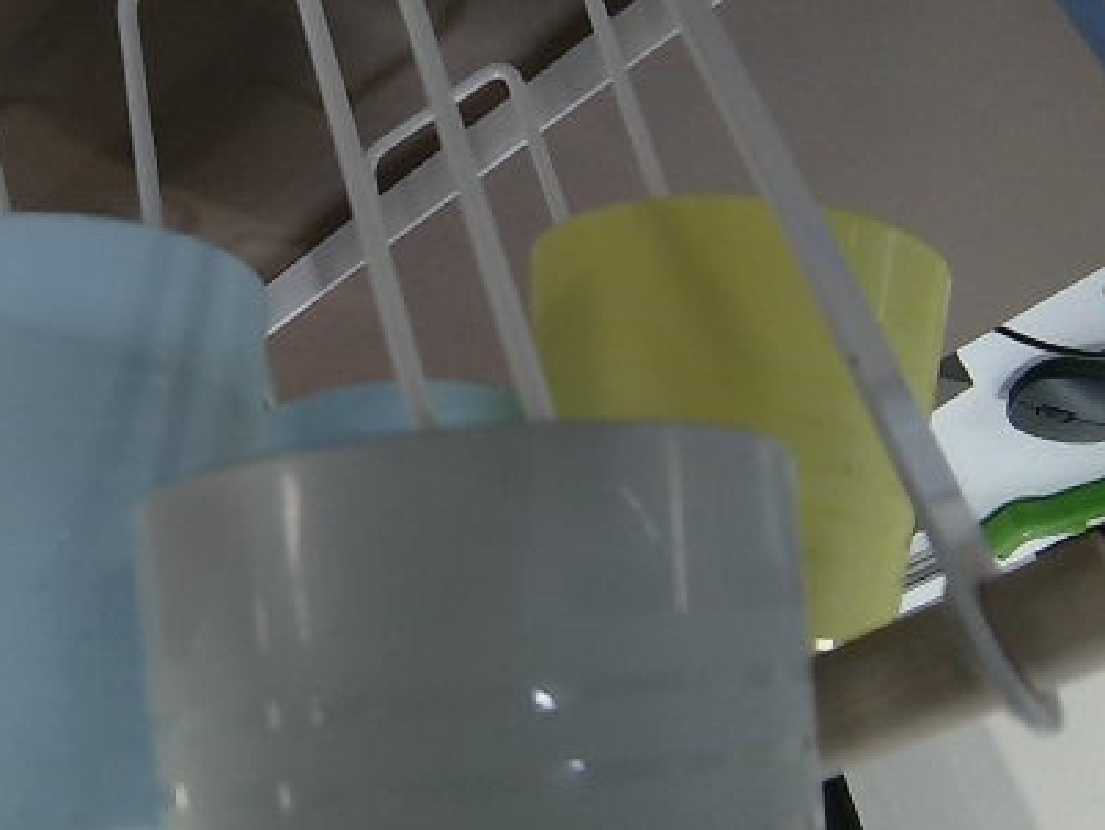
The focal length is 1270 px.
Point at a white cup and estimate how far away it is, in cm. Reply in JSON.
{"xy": [482, 713], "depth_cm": 10.3}
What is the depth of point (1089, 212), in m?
0.416
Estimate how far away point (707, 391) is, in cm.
19.0
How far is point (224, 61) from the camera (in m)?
0.274
